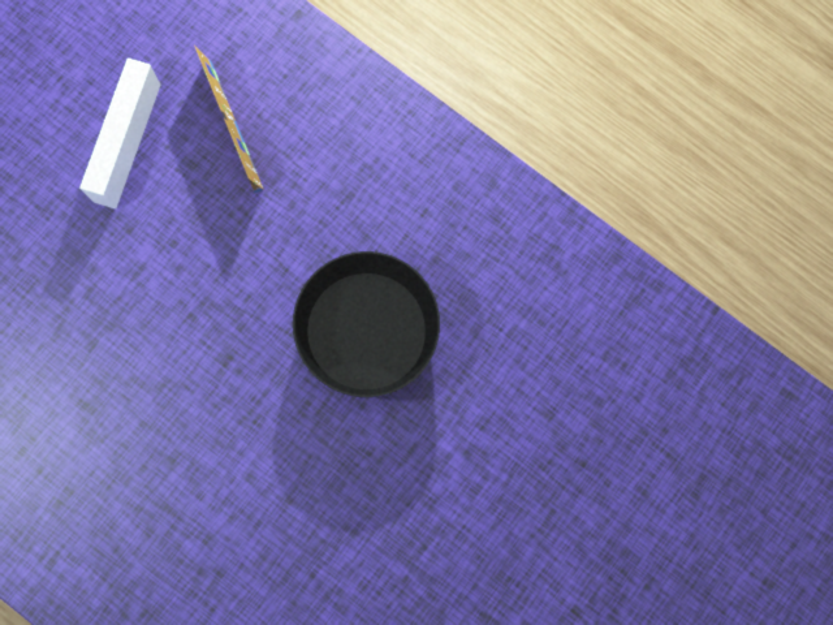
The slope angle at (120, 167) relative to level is 89 deg.
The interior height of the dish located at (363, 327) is 2.0in.
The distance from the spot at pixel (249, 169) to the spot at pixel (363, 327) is 7.9in.
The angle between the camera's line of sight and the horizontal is 80 deg.
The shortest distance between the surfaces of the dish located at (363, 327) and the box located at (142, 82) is 8.7in.
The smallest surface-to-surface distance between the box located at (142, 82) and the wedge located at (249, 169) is 1.9in.
